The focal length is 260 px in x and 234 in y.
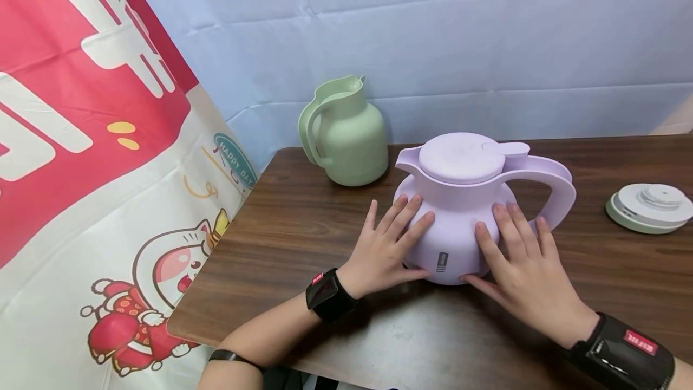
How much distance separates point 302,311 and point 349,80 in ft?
1.624

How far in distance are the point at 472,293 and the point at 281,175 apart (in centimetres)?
55.1

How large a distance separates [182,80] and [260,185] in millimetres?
322

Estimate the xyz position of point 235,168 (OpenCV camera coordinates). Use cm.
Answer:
(-34.6, -9.6, 85.0)

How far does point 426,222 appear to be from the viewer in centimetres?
31.0

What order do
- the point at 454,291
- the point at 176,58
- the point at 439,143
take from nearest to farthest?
the point at 439,143, the point at 454,291, the point at 176,58

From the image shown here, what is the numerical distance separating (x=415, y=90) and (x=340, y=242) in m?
0.410

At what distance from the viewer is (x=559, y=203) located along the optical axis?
0.944ft

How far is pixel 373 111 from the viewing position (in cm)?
52.6

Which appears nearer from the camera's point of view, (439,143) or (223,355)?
(439,143)

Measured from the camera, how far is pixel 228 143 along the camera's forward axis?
2.603ft

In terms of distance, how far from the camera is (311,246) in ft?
1.782

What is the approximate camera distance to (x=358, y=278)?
0.342m

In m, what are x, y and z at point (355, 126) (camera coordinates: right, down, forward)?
(0.031, -0.148, 0.506)

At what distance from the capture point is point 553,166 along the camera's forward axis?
27.4 centimetres

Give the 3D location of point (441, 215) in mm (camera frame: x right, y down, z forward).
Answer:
(119, 28, 306)

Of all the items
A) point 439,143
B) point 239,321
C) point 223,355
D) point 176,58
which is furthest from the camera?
point 176,58

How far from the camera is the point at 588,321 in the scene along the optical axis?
0.264m

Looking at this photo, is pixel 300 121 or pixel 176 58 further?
pixel 176 58

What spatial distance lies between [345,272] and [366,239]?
0.057 m

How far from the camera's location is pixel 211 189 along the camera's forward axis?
600mm

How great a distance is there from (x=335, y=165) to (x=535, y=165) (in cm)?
36.5

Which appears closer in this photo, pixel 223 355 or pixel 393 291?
pixel 223 355
